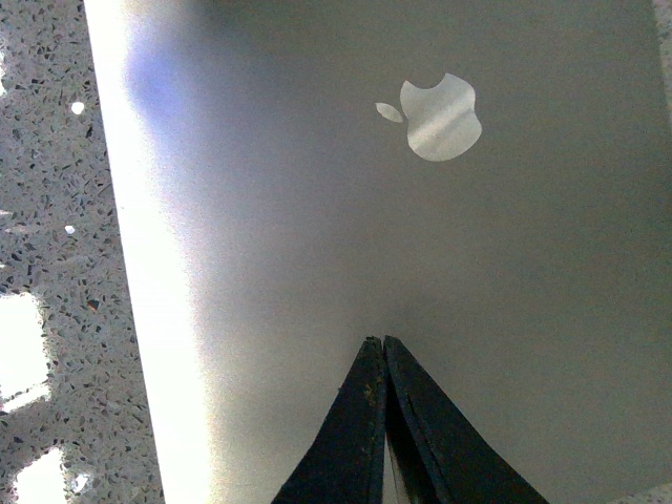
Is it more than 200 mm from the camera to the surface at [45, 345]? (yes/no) no
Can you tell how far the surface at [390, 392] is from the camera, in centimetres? I'd say 8.7 cm.
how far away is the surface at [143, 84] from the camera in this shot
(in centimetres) It's about 13.3 cm away.
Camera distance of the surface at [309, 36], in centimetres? About 12.2 cm from the camera.
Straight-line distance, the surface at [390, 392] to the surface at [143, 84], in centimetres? Around 12.0 cm.
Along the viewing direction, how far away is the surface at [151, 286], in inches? Estimated at 5.2 in.
